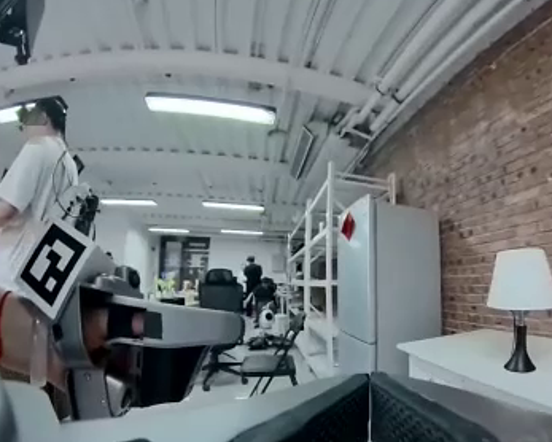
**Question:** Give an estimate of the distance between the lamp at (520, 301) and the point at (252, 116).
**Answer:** 7.9 ft

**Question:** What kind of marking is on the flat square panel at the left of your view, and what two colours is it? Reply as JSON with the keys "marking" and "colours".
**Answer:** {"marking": "blocky square fiducial marker", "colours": ["black", "white"]}

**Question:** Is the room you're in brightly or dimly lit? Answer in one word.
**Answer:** Brightly

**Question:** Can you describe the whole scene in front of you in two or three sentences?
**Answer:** I'm in an indoor workspace with a white ribbed ceiling, long ceiling lights and exposed pipes. On the right are a tall fridge, white shelving and a lamp on a white surface, while a person in a white T-shirt stands at the left near some grey equipment. Further back there are office chairs, a folding chair and another person dressed in dark clothes.

